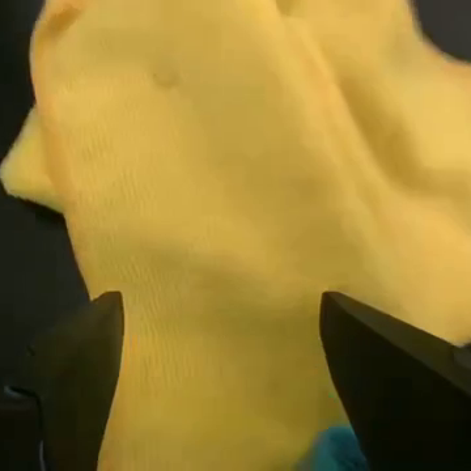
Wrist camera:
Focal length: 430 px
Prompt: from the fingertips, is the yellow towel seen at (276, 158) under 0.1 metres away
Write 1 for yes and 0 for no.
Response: 1

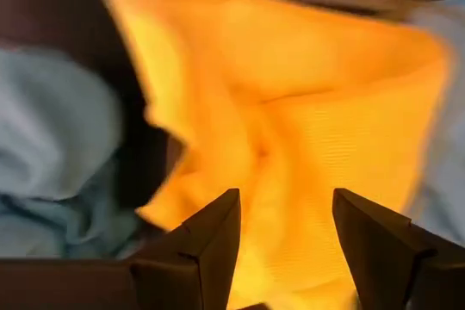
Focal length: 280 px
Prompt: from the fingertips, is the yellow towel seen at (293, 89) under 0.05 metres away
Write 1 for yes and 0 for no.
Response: 0

